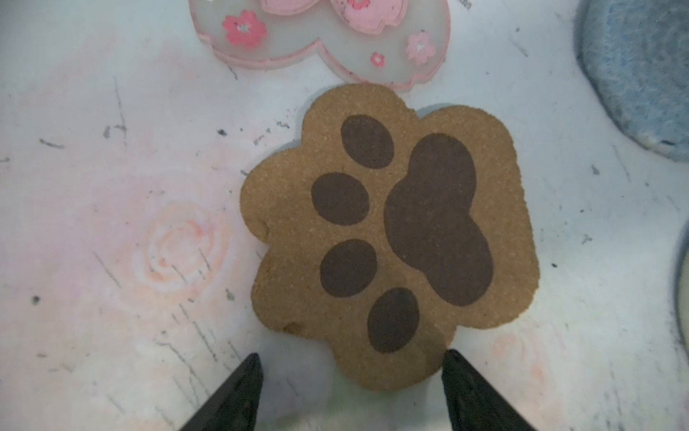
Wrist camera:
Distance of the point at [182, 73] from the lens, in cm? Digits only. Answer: 11.1
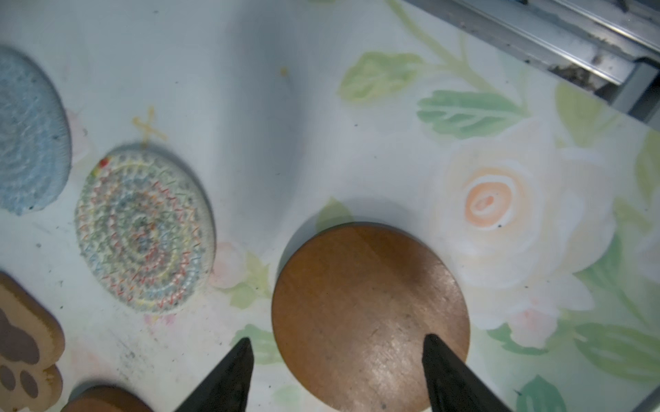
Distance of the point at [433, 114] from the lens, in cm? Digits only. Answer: 11.7
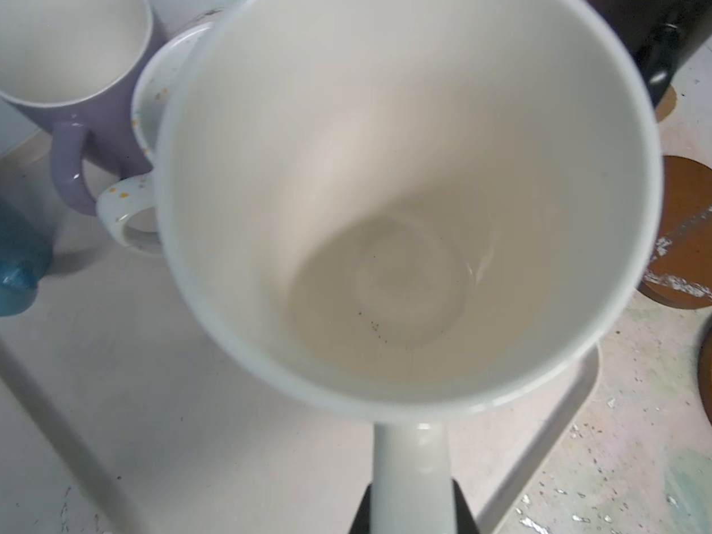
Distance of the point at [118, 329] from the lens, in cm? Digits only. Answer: 26.2
